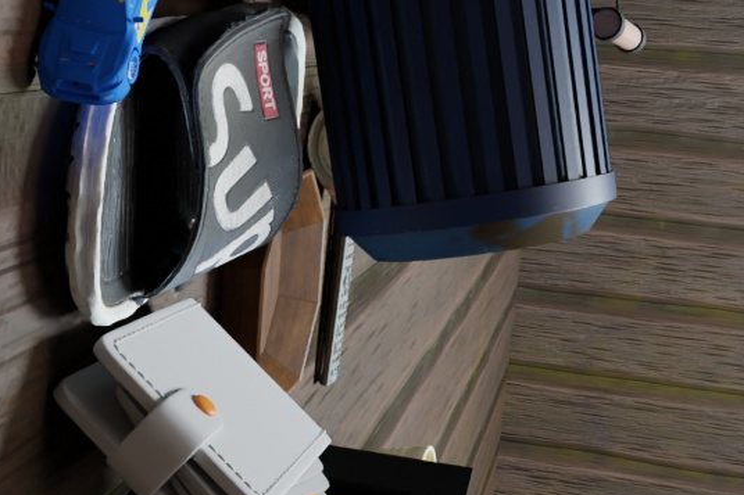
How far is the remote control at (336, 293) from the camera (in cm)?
88.1
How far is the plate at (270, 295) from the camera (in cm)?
68.5
